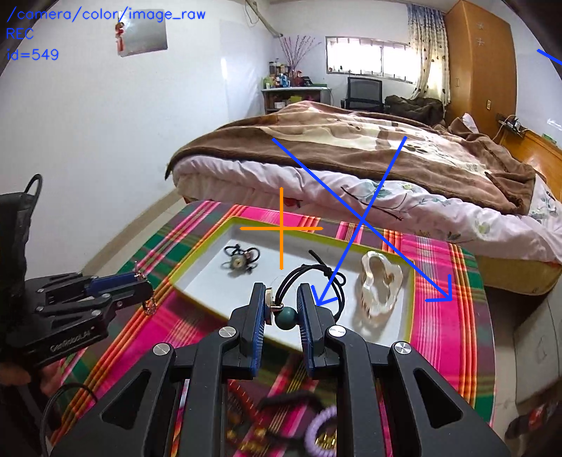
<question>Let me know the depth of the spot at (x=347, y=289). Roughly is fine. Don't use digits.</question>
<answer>Twenty-five centimetres</answer>
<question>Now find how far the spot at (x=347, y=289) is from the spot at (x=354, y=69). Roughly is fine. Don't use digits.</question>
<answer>Two hundred eighty-two centimetres</answer>
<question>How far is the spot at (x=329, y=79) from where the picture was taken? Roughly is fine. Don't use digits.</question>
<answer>Two hundred twelve centimetres</answer>
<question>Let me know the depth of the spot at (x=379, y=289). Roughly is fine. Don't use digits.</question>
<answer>Twenty-two centimetres</answer>
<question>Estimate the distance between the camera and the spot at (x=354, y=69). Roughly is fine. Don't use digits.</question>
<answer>One hundred ninety-four centimetres</answer>
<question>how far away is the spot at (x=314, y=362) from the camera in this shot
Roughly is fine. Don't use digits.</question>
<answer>Seven centimetres</answer>
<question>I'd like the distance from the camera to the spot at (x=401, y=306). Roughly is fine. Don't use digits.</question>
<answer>Twenty-two centimetres</answer>
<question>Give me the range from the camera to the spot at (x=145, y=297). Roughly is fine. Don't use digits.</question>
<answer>Sixteen centimetres</answer>
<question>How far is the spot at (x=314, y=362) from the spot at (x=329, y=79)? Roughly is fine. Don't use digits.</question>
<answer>Two hundred ninety-one centimetres</answer>
